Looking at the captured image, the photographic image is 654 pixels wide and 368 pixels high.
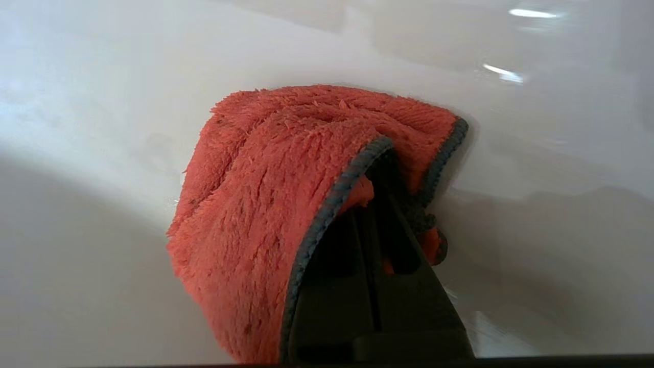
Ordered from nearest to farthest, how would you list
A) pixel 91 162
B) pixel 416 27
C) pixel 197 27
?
pixel 416 27 → pixel 197 27 → pixel 91 162

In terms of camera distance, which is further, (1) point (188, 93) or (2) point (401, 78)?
(1) point (188, 93)

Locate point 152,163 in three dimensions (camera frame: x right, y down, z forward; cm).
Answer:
(-8.9, -1.1, 16.7)

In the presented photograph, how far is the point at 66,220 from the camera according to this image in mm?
165

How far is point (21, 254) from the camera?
0.147 m

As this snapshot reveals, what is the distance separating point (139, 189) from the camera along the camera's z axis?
0.567 feet

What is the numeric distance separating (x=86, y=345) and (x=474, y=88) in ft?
0.530

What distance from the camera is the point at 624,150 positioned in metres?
0.087

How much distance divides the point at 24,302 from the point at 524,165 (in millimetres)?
189

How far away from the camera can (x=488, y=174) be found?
0.103m

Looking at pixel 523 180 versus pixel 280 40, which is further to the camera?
pixel 280 40

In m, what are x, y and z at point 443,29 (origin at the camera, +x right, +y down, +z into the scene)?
(0.034, -0.046, 0.098)

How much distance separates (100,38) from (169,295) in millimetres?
134

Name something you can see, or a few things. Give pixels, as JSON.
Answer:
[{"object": "towel", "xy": [265, 205]}]

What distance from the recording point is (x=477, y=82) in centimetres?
9.6

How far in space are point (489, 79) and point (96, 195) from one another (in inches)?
7.71

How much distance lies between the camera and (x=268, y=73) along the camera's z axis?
13.0cm

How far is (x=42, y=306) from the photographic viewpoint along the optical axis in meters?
0.130
